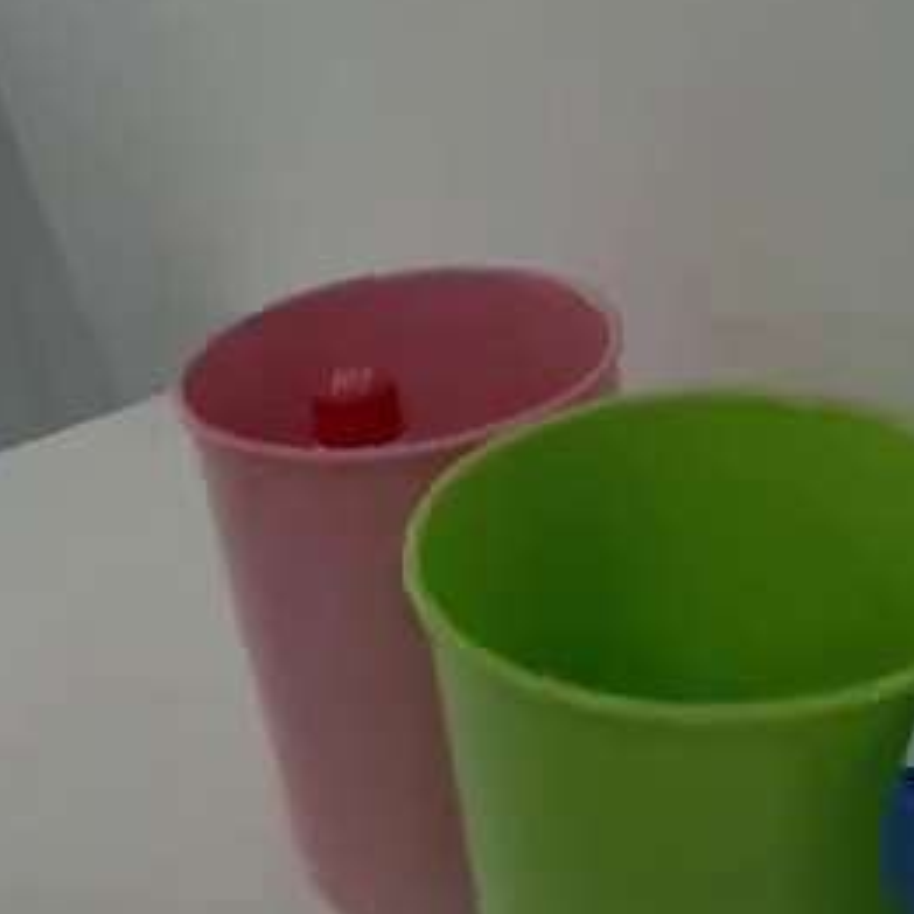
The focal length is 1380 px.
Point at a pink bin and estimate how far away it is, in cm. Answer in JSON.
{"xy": [344, 684], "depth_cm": 48.4}
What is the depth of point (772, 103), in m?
0.55
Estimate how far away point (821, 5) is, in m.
0.52
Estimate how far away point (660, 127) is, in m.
0.62
